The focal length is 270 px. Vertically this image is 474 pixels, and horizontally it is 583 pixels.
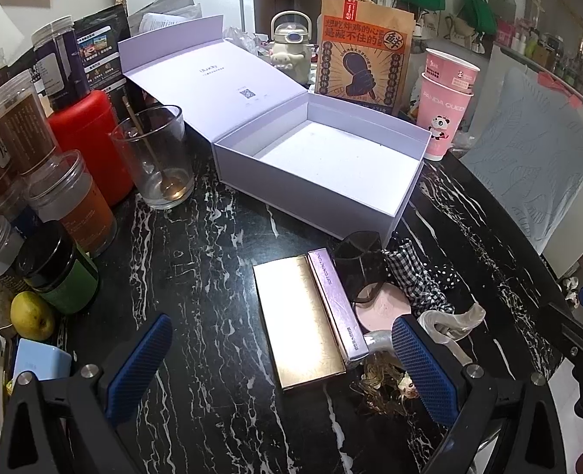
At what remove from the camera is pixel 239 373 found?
188 mm

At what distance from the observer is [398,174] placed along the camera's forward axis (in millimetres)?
349

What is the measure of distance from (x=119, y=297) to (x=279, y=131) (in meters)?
0.324

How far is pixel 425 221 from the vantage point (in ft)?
0.971

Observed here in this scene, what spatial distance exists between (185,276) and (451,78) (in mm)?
416

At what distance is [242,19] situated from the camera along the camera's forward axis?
0.791m

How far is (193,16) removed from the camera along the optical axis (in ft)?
1.474

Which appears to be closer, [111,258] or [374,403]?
[374,403]

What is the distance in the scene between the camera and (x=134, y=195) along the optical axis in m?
0.322

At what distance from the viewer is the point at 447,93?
28.5 centimetres

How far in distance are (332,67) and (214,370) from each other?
451 millimetres

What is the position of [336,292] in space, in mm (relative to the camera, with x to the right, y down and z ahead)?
(32, 39, 181)

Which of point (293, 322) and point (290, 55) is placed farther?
point (290, 55)

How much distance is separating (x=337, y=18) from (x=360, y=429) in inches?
19.93

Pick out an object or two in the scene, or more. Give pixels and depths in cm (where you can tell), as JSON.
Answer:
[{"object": "red canister", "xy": [89, 144], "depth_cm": 23.0}, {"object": "yellow-green fruit", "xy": [33, 315]}, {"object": "gold case", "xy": [298, 325], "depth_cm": 17.6}, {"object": "drinking glass", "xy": [153, 157]}, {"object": "open lilac box", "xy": [315, 186], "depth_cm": 24.7}, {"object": "checked fabric tie", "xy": [410, 272]}]

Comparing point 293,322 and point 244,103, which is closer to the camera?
point 293,322

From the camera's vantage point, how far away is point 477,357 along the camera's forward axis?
0.612ft

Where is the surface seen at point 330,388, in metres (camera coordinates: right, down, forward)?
(0.032, 0.117, 0.181)
